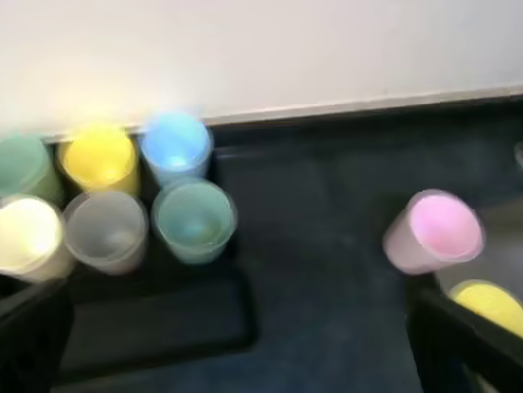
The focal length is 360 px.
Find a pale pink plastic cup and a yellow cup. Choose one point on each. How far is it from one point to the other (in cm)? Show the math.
Pale pink plastic cup: at (434, 235), depth ≈ 41.2 cm
Yellow cup: at (100, 153), depth ≈ 40.6 cm
Gap across the image ≈ 40.0 cm
Depth gap = 41.2 − 40.6 = 0.6 cm
Distance = √(gap across the image² + depth gap²) = √(40.0² + 0.6²) = 40.0 cm
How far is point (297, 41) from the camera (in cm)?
36.9
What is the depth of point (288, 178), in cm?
49.3
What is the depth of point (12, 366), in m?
0.074
